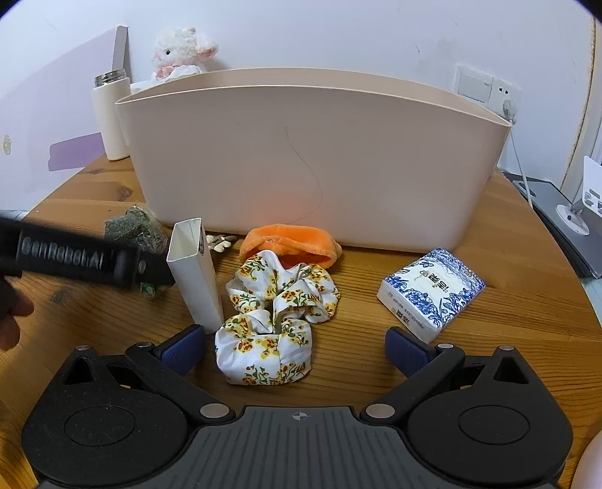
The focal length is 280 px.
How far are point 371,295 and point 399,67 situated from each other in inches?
20.59

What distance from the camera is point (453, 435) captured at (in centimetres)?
4.4

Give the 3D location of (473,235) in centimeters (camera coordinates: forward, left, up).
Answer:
(23.6, -17.0, 2.8)

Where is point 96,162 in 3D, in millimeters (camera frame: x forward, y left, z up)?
(380, 359, 181)

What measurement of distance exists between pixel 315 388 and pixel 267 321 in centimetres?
4.3

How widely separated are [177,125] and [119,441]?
17.0 cm

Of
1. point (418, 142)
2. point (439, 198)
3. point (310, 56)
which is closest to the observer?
point (418, 142)

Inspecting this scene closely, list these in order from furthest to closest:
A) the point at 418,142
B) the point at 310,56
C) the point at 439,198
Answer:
the point at 310,56
the point at 439,198
the point at 418,142

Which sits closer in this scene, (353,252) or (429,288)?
(429,288)

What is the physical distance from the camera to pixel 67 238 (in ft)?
0.25

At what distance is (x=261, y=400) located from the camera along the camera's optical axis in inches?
5.02

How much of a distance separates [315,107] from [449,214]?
0.11m

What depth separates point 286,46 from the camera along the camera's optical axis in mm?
456

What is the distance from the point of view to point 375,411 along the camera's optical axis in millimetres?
58

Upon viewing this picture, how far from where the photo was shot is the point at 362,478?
0.123 feet

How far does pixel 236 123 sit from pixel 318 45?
18.91 inches

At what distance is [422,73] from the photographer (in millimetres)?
439

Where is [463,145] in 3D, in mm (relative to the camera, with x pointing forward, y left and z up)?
(133, -96, 69)

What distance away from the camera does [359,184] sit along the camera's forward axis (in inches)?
6.48

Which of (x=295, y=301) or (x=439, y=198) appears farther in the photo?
(x=439, y=198)

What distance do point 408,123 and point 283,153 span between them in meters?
0.07

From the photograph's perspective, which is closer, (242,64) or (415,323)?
(415,323)

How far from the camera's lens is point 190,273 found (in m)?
0.12
